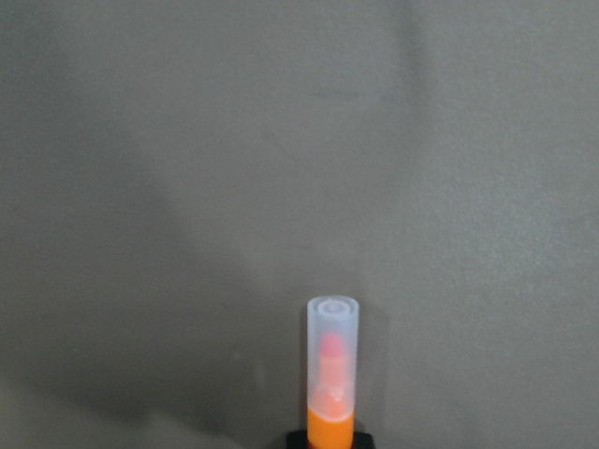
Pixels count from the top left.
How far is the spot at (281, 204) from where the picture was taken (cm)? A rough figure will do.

Roughly 13 cm from the viewpoint.

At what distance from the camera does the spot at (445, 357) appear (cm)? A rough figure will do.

The camera is 14 cm from the spot at (445, 357).

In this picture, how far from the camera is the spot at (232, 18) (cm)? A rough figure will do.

About 11 cm.

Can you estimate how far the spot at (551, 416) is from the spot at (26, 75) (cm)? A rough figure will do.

My estimate is 20 cm.

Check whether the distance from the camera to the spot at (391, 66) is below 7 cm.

no

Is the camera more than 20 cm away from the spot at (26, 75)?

no

